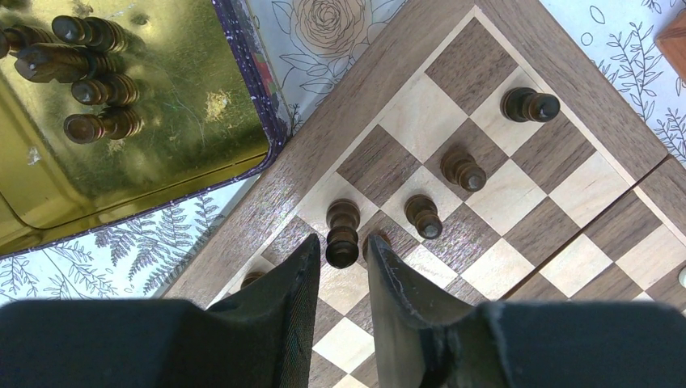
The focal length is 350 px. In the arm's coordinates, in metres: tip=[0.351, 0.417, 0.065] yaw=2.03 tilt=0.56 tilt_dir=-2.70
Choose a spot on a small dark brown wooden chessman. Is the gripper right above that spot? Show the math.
Small dark brown wooden chessman: pixel (344, 212)
Spot straight below the gripper: (344, 240)
Error right in the picture: about 0.000 m
Error up in the picture: about 0.004 m
Picture right, in the arm's axes = (cos(yaw), sin(yaw)) = (cos(2.03), sin(2.03)) = (-0.443, 0.896)
Picture up, in the arm's axes = (-sin(yaw), cos(yaw)) = (-0.896, -0.443)
Move = error right * picture right + error up * picture up = 0.000 * (-0.443, 0.896) + 0.004 * (-0.896, -0.443) = (-0.004, -0.002) m
Goal = tip + move = (0.351, 0.417) + (-0.004, -0.002) = (0.347, 0.415) m
Length of the move = sqrt((-0.004)^2 + (-0.002)^2) = 0.004 m
Lined up (within 0.02 m)? 0.004 < 0.02, so yes
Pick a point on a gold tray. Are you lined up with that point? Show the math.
Gold tray: pixel (74, 186)
Spot straight below the gripper: (344, 240)
Error right in the picture: about -0.151 m
Error up in the picture: about 0.011 m
Picture right, in the arm's axes = (cos(yaw), sin(yaw)) = (cos(2.03), sin(2.03)) = (-0.443, 0.896)
Picture up, in the arm's axes = (-sin(yaw), cos(yaw)) = (-0.896, -0.443)
Move = error right * picture right + error up * picture up = -0.151 * (-0.443, 0.896) + 0.011 * (-0.896, -0.443) = (0.057, -0.140) m
Goal = tip + move = (0.351, 0.417) + (0.057, -0.140) = (0.408, 0.277) m
Length of the move = sqrt(0.057^2 + (-0.140)^2) = 0.151 m
Lined up (within 0.02 m)? 0.151 >= 0.02, so no
